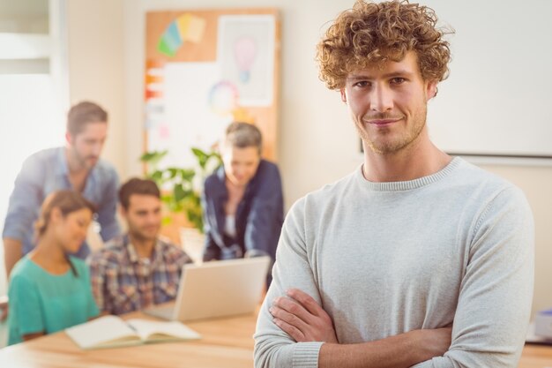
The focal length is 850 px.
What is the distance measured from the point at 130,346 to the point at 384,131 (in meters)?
1.50

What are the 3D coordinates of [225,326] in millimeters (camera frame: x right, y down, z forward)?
(-190, 532, 3201)

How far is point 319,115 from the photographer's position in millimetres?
4605

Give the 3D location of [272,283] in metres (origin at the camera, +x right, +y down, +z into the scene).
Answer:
(-0.01, 0.24, 2.08)

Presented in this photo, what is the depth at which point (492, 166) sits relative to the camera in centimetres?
416

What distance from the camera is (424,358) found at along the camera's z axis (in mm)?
1811

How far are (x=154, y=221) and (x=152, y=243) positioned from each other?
0.10 meters

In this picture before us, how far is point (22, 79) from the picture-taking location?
4.15m

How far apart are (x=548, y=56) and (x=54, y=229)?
2406 millimetres

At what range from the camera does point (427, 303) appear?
1.79 metres

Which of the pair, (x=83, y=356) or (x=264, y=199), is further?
(x=264, y=199)

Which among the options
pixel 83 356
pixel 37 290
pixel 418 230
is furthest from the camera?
pixel 37 290

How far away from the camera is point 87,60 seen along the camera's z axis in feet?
15.4

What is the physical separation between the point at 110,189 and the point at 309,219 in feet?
8.24

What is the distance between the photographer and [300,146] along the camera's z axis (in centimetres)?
467

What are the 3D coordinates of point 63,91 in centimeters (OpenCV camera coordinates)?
(-112, -49, 452)

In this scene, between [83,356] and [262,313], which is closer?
[262,313]

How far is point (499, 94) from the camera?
4094mm

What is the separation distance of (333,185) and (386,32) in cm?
41

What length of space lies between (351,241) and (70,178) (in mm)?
2555

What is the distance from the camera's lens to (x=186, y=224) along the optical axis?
488 cm

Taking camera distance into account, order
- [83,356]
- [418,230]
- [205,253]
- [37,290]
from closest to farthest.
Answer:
[418,230] → [83,356] → [37,290] → [205,253]
